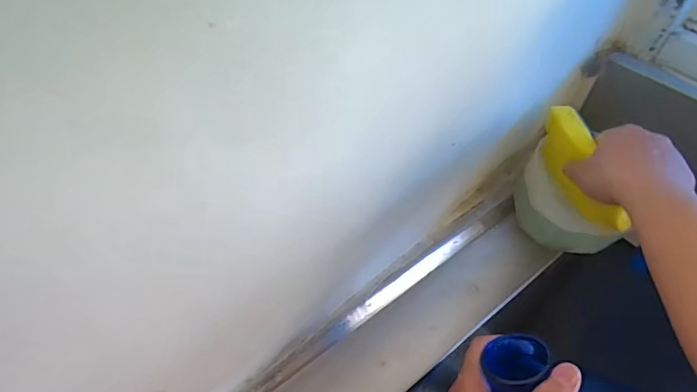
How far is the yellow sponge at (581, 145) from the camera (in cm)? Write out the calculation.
Endpoints: (557, 105), (613, 231)
Actual size ~ 15.3 cm
Size in the image = sqrt((613 - 557)**2 + (231 - 105)**2) = 138 px
Focal length ~ 430 px
Distance from the camera = focal length * actual size / size in the image = 430 * 15.3 / 138 = 47.7 cm
